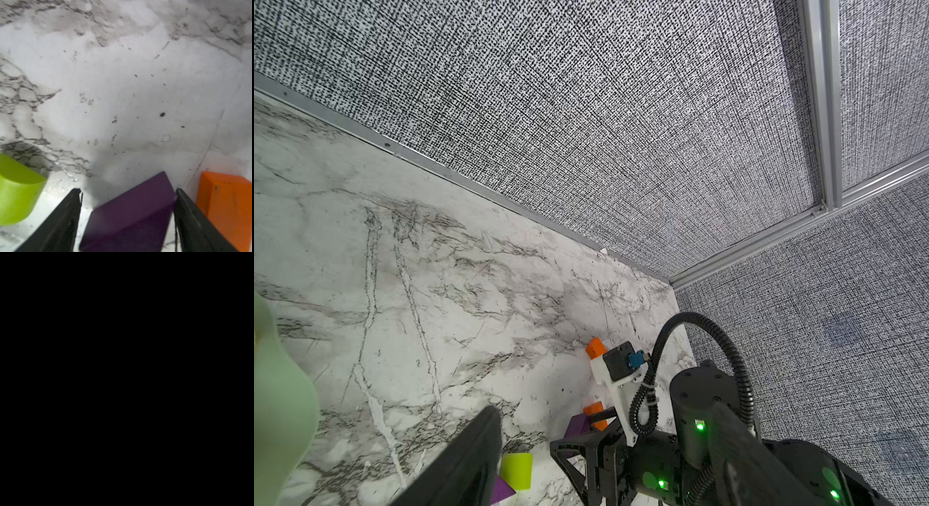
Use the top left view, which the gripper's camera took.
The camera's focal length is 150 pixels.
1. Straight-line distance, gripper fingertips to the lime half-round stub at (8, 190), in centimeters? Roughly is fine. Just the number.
7
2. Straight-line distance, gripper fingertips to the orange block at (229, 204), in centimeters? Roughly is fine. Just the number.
6
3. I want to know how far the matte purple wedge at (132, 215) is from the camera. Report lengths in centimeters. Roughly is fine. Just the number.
8
